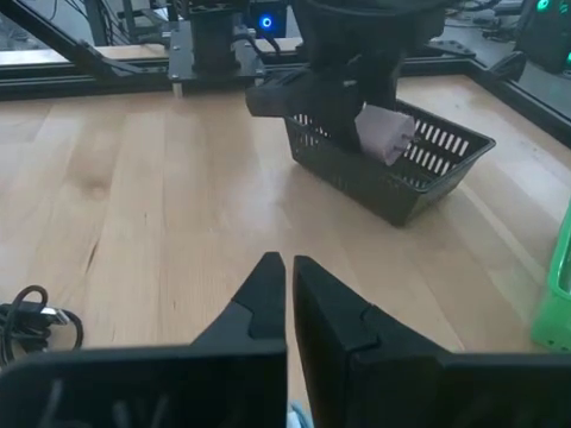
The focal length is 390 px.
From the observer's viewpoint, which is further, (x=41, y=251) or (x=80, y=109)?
(x=80, y=109)

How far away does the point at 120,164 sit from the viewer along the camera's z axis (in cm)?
37.3

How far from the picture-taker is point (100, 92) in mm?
482

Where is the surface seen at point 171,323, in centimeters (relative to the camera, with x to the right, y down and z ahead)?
(-7.3, 7.1, 24.5)

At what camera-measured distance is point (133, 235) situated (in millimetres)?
302

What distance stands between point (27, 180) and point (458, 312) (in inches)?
14.97

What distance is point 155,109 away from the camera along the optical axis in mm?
462

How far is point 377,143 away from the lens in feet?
1.064

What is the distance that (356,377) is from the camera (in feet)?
0.207

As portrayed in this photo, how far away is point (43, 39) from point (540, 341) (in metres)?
0.552

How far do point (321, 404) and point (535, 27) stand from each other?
13.042ft

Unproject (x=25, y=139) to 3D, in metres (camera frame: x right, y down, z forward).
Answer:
(-0.281, -0.080, 0.399)

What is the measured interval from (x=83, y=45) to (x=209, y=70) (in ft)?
0.504

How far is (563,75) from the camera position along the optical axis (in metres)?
3.061

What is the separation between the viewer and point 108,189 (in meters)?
0.343

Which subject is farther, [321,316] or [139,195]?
[139,195]

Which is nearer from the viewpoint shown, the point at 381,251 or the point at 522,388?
the point at 522,388
